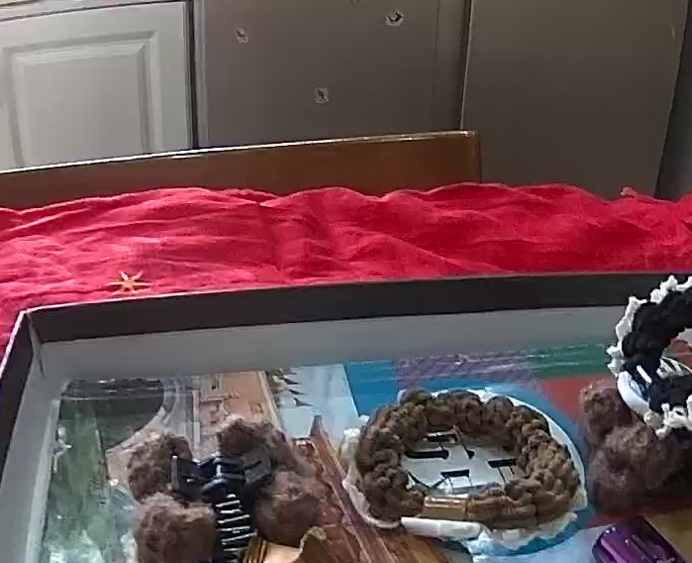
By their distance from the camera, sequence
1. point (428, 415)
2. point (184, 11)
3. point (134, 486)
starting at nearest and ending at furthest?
1. point (134, 486)
2. point (428, 415)
3. point (184, 11)

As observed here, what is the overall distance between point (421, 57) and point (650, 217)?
862 mm

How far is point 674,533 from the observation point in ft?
0.696

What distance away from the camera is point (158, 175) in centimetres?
53.8

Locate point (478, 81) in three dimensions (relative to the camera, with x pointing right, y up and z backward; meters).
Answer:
(0.235, 0.362, -1.276)

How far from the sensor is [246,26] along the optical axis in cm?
115.9

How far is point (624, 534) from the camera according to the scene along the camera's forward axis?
0.660 feet

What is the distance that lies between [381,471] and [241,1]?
42.32 inches

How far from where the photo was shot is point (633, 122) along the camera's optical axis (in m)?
1.374

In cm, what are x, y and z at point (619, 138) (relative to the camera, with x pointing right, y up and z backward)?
(53.8, 29.8, -138.1)

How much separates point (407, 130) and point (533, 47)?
0.280m

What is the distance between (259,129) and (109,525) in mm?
1097

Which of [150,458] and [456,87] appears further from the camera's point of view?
[456,87]

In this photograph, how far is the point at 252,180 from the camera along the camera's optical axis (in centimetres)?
54.0

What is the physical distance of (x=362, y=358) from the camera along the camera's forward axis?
0.919 ft

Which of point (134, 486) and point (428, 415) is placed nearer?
point (134, 486)

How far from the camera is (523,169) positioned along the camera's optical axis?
1.367 metres
